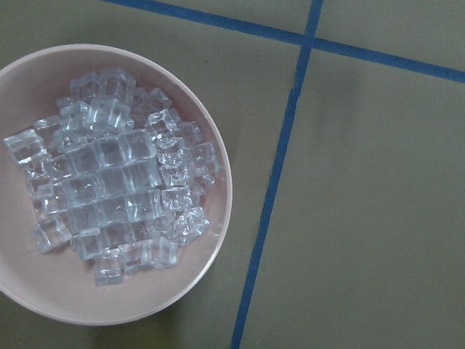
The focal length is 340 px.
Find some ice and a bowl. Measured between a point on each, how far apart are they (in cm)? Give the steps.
Ice: at (51, 234), depth ≈ 29.5 cm
Bowl: at (52, 283), depth ≈ 28.1 cm
Gap across the image ≈ 4.0 cm
Depth gap = 29.5 − 28.1 = 1.4 cm
Straight-line distance = √(gap across the image² + depth gap²) = √(4.0² + 1.4²) = 4.2 cm
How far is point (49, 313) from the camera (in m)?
0.252
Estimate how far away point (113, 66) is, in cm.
25.2
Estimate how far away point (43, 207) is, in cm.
29.2
